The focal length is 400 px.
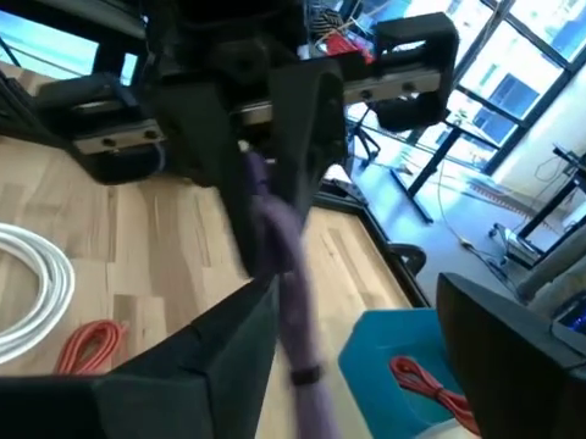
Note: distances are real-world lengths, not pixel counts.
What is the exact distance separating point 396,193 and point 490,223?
1178 mm

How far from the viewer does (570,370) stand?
55mm

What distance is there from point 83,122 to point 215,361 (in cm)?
16.6

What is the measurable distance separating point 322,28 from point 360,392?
7.817 ft

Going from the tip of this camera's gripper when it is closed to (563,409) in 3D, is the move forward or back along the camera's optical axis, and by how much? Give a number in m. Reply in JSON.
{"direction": "back", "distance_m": 0.052}

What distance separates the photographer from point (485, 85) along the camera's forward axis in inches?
174.48

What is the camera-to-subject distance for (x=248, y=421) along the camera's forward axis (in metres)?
0.080

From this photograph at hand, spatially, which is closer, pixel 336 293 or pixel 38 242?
pixel 38 242

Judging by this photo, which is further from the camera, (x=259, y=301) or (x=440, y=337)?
(x=440, y=337)

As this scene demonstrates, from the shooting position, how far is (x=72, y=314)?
0.343m

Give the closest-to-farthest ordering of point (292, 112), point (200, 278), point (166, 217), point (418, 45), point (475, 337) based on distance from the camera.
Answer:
1. point (475, 337)
2. point (292, 112)
3. point (418, 45)
4. point (200, 278)
5. point (166, 217)

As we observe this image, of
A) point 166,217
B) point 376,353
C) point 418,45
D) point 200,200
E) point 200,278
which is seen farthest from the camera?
point 200,200

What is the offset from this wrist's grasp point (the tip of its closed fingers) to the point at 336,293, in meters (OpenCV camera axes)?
(0.040, 0.080, 0.419)

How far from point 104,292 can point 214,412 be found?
35.2cm

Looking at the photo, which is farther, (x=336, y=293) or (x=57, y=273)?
(x=336, y=293)

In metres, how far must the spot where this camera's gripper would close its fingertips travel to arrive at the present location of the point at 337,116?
0.090

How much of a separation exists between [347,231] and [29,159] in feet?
1.470

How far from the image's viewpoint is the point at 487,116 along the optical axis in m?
4.665

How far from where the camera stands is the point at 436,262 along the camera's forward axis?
9.099 feet

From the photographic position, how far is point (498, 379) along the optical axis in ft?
0.238

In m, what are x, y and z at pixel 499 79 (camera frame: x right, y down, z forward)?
(2.425, -1.637, 4.411)

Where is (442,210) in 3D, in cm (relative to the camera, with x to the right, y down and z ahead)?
(141.7, -8.6, 361.9)

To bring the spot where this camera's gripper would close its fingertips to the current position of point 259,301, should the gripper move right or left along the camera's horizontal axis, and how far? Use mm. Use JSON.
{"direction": "left", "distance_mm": 27}

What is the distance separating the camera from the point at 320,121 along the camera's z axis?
0.569ft

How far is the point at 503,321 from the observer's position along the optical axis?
2.80 inches

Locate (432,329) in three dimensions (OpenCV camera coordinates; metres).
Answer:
(0.185, 0.145, 0.504)

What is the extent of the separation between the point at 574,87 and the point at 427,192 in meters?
2.477
